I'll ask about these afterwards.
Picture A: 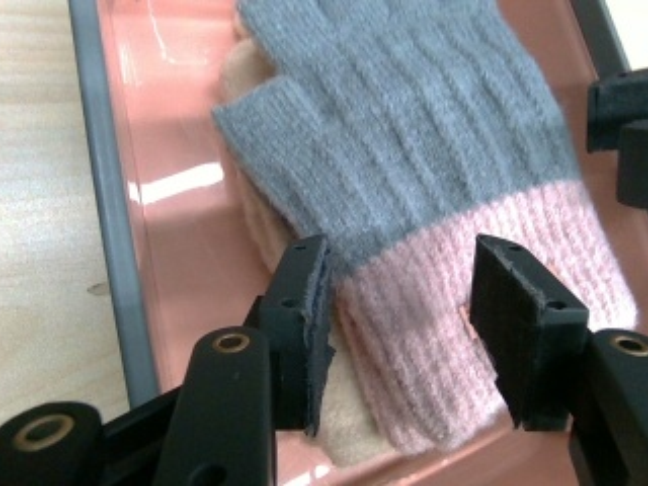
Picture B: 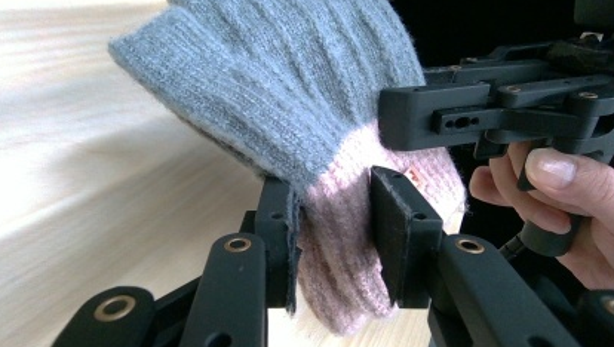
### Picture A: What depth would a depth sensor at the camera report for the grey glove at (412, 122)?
5.2 inches

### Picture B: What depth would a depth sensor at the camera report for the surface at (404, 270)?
2.9 inches

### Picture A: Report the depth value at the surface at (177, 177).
7.1 inches

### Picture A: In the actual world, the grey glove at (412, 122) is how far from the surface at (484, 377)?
3.1 inches

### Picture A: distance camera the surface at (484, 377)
4.7 inches

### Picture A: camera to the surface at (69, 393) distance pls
6.0 inches

